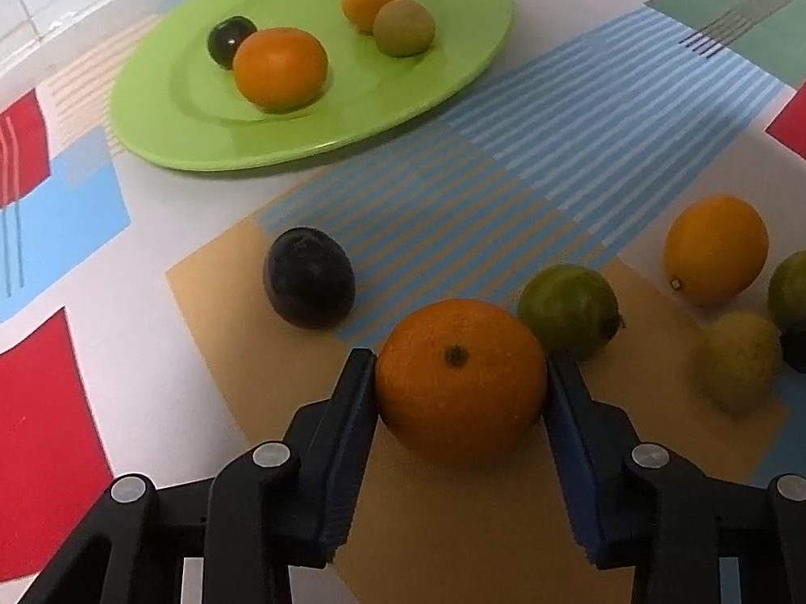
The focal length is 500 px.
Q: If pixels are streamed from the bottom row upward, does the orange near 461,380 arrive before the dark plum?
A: yes
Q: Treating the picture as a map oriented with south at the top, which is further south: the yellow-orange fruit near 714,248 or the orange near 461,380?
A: the yellow-orange fruit
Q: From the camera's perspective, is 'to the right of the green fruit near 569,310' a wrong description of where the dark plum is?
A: yes
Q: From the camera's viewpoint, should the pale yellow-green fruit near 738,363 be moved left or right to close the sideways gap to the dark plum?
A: left
